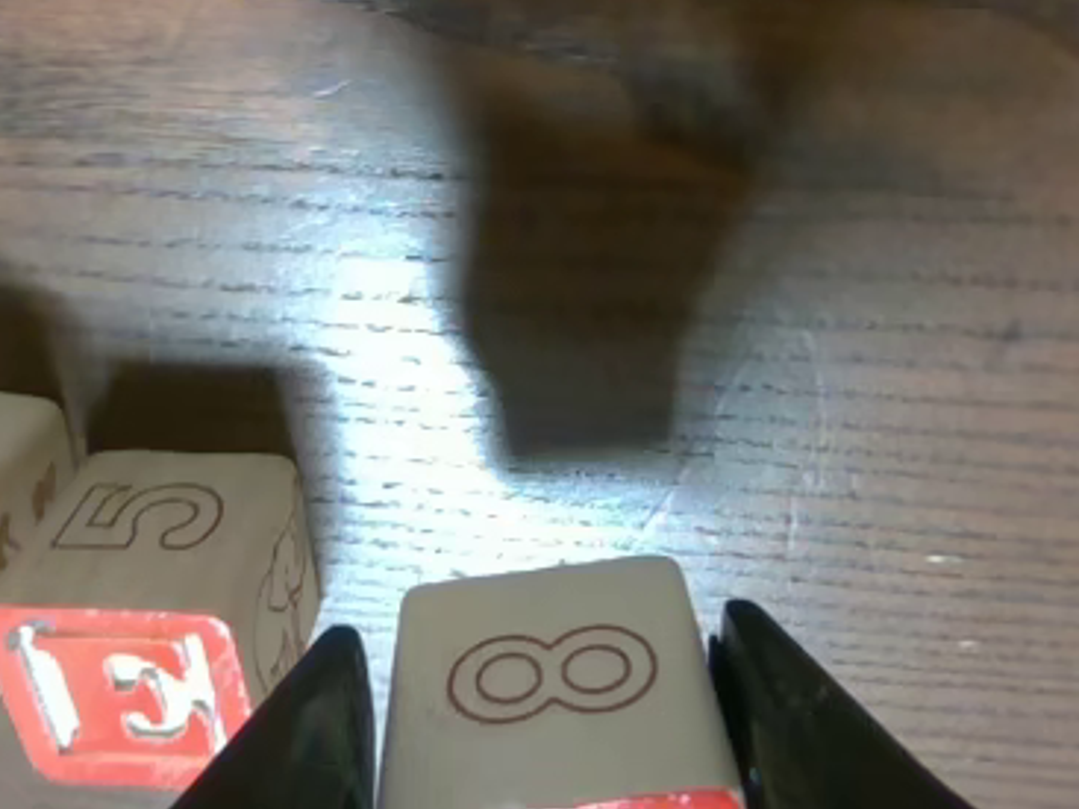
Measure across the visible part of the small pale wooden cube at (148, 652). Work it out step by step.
Actual size ≈ 4.1 cm
Endpoints: (148, 454), (148, 783)
Size in pixels = 783 − 454 = 329 px
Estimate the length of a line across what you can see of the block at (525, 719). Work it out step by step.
Actual size ≈ 2.9 cm
Endpoints: (389, 719), (718, 719)
Size in pixels = 718 − 389 = 329 px
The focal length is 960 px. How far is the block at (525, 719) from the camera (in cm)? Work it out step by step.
Distance = focal length × actual size ÷ size in pixels = 960 × 2.9 ÷ 329 = 8.5 cm
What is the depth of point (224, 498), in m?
0.124
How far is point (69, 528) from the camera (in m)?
0.119
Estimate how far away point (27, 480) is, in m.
0.121
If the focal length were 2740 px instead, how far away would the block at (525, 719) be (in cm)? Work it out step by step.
Distance = focal length × actual size ÷ size in pixels = 2740 × 2.9 ÷ 329 = 24.2 cm
